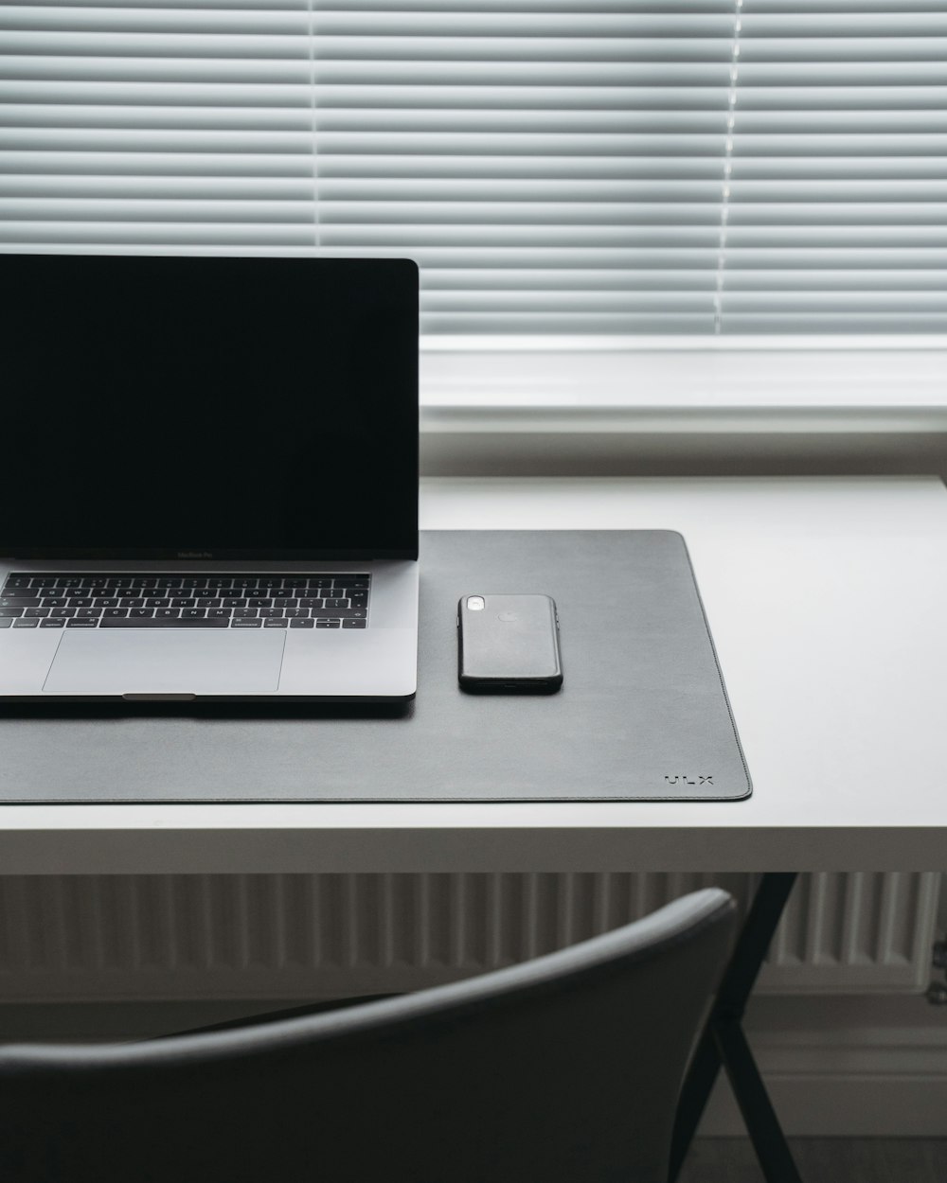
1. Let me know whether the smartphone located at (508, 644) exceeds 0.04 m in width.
Yep.
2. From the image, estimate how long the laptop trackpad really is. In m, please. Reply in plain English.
close to 0.16 m
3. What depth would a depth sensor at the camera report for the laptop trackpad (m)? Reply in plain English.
The depth is 1.24 m.
